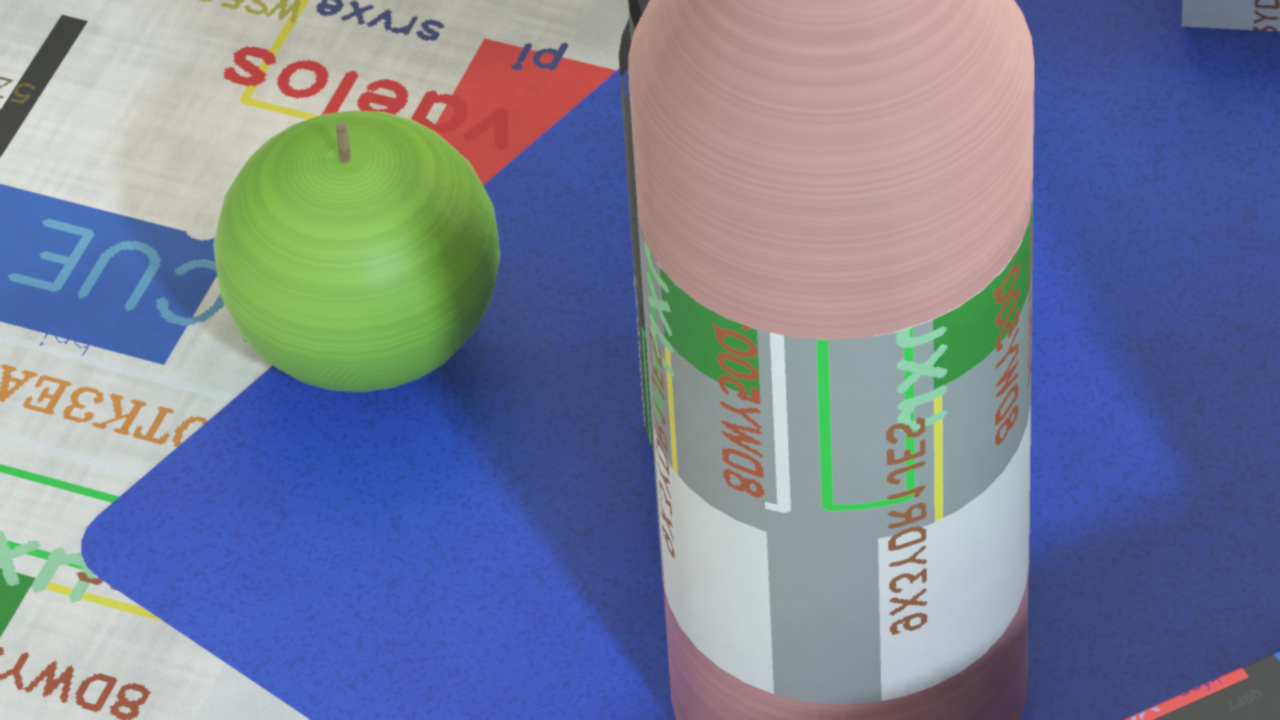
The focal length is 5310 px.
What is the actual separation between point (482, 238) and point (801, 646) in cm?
15.0

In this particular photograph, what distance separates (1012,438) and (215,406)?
0.224m

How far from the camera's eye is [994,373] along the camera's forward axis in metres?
1.024

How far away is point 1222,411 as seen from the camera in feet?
3.865

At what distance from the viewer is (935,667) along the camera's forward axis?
1.075 m

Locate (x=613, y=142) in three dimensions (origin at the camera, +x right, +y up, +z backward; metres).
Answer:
(-0.006, 0.051, -1.243)

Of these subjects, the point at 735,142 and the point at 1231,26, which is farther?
the point at 1231,26

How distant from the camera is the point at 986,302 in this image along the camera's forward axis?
39.61 inches

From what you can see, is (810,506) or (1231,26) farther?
(1231,26)

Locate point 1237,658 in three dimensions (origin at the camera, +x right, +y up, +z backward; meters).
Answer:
(0.127, -0.064, -1.131)

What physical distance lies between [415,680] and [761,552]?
120mm

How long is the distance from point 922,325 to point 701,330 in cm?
4.3

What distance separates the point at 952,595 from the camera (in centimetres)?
106.1

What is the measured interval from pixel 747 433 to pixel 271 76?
0.908ft

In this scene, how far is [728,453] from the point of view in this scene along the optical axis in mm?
1030

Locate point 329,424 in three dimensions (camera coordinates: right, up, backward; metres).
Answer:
(-0.069, -0.014, -1.188)

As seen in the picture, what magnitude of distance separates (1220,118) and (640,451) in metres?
0.167

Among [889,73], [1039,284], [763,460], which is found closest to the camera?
[889,73]

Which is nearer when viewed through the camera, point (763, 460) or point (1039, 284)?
point (763, 460)

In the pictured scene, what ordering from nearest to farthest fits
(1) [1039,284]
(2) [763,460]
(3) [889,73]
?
1. (3) [889,73]
2. (2) [763,460]
3. (1) [1039,284]

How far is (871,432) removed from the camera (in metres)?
1.016

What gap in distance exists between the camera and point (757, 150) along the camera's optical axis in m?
0.967

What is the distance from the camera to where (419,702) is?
3.719ft
